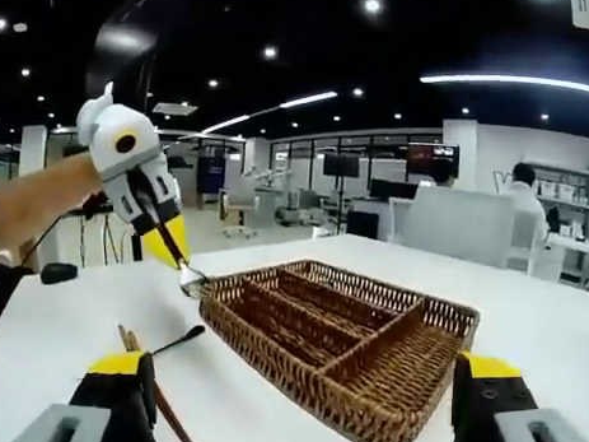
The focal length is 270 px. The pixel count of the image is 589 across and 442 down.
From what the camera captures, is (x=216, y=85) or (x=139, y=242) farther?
(x=216, y=85)

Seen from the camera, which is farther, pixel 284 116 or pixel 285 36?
pixel 284 116

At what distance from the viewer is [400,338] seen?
31.2 cm

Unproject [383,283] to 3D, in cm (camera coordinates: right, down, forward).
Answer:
(14.7, 10.2, 42.0)

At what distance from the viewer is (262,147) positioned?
569.9 centimetres

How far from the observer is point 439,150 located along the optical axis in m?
2.62

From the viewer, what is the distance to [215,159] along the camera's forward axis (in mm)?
5420

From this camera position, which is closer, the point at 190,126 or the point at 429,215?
the point at 429,215

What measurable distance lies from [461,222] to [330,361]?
2.792ft

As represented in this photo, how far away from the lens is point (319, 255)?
0.79 meters

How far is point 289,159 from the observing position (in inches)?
224.49

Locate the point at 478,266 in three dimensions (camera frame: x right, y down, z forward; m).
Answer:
(0.603, 0.141, 0.723)

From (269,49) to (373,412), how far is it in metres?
4.00

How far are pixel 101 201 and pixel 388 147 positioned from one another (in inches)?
227.73

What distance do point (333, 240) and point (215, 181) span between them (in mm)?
4906

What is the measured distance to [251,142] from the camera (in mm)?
5638

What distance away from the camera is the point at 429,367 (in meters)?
0.25

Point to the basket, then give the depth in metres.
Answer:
(327, 350), 0.293 metres

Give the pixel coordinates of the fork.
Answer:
(188, 279)
